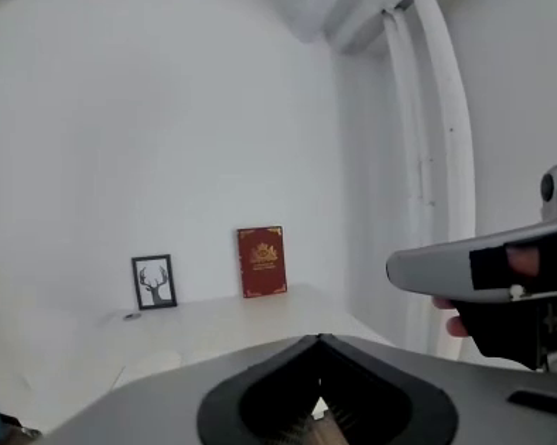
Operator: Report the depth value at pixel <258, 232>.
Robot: 80.4 cm or so.
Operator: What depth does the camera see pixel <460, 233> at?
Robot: Somewhere near 50.3 cm.
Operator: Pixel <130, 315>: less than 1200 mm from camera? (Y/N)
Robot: Y
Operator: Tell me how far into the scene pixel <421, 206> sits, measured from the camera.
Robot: That's 64.3 cm.
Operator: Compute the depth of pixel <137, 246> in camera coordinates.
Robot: It's roughly 74.0 cm from the lens.
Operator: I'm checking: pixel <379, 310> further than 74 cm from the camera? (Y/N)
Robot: Y
